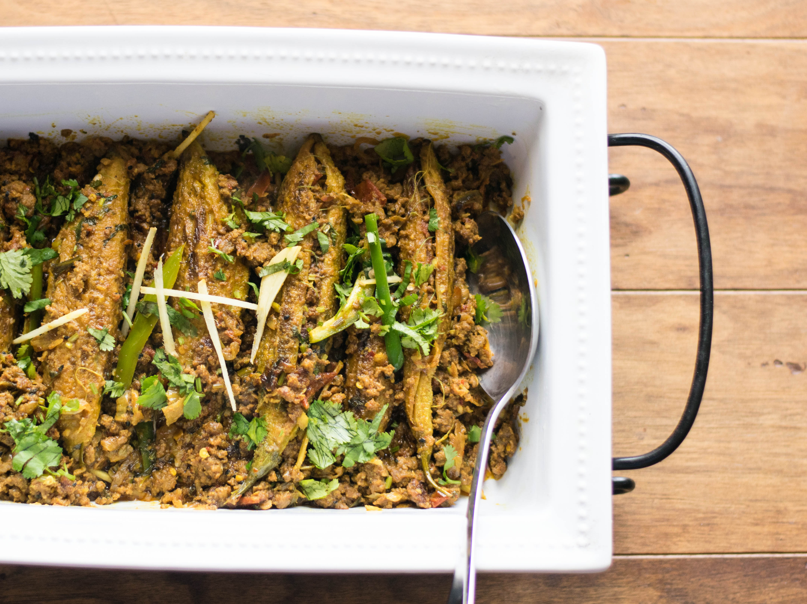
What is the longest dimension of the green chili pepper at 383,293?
about 67 mm
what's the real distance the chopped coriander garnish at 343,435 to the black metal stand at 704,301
about 156 mm
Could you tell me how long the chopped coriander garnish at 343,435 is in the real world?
about 35 mm
